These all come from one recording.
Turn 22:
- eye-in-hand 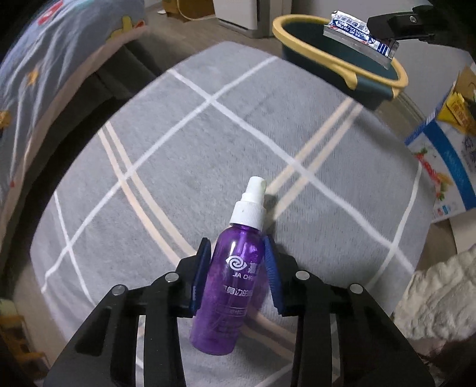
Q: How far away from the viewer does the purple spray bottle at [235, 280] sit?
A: approx. 9.6 centimetres
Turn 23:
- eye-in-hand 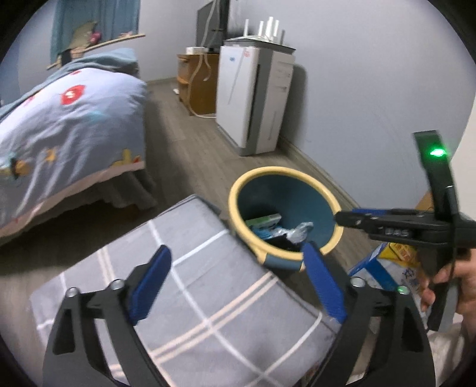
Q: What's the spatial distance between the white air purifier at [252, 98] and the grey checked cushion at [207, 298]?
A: approx. 78.0 centimetres
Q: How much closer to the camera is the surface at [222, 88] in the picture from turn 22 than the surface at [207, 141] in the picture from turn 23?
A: 84.9 centimetres
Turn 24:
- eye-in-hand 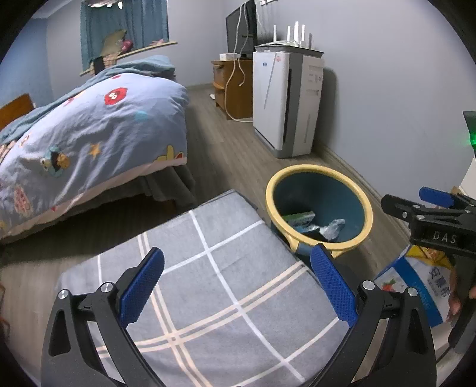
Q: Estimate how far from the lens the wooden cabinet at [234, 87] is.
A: approx. 119.5 centimetres
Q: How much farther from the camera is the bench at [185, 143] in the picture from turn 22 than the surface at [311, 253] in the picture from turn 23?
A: 7.7 centimetres
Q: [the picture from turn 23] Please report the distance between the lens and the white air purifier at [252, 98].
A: approx. 74.0 centimetres
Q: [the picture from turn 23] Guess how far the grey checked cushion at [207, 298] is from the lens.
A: approx. 26.3 centimetres
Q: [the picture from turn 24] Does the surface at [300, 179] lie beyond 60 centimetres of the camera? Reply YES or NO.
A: NO
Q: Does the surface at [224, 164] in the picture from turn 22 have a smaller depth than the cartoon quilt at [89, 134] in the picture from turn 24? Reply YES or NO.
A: YES
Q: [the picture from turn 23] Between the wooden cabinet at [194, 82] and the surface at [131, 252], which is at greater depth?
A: the wooden cabinet at [194, 82]
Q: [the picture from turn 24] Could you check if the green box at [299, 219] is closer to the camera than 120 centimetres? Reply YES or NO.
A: YES
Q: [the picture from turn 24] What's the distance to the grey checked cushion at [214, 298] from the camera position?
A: approx. 27.1 centimetres
